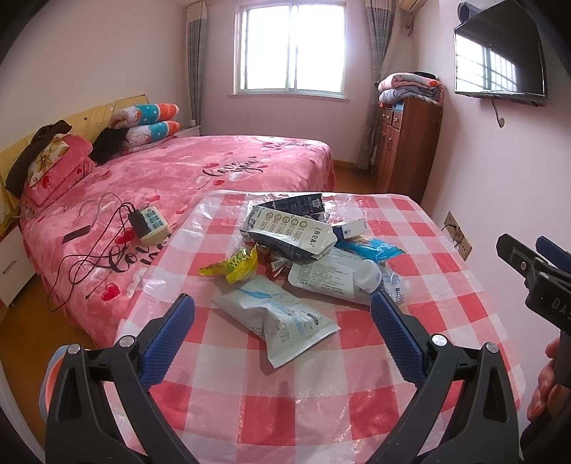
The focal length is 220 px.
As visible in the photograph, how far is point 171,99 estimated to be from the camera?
7.318 feet

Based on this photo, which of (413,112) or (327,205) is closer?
(327,205)

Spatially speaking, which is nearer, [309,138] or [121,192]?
[121,192]

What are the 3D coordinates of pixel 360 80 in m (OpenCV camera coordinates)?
(0.886, -1.725, 1.918)

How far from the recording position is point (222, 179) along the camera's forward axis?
2.824ft

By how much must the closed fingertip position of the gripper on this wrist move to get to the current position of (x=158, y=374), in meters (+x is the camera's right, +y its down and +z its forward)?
(-0.049, 0.022, -0.067)

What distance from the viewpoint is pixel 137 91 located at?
1696 mm

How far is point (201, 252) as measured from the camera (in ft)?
1.191

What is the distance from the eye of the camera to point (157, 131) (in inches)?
66.09

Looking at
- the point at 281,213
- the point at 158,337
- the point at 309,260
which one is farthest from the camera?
the point at 281,213

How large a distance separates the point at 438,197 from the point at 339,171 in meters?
1.392

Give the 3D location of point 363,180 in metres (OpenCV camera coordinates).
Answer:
(0.887, -0.577, 2.218)

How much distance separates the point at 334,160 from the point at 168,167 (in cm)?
202.2

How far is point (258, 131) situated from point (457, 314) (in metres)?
2.781

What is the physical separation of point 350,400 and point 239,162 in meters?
1.068

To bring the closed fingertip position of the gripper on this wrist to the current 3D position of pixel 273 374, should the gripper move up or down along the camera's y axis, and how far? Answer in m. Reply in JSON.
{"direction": "down", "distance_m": 0.117}

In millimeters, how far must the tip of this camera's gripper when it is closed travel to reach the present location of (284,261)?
175

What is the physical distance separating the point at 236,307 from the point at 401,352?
0.644ft

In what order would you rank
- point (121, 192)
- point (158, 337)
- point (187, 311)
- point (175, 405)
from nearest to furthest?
point (158, 337) < point (187, 311) < point (175, 405) < point (121, 192)

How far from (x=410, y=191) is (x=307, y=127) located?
1502 millimetres

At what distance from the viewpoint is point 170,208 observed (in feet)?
2.280

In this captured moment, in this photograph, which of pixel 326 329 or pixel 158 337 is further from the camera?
pixel 326 329

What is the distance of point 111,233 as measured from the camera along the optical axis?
569mm

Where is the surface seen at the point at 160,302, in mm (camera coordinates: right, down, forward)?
(-173, 98, 266)

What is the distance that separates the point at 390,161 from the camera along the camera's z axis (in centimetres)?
145.3

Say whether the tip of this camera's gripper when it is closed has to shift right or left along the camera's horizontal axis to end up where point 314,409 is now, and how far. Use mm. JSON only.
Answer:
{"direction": "right", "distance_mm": 32}

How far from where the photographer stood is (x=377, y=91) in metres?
1.890
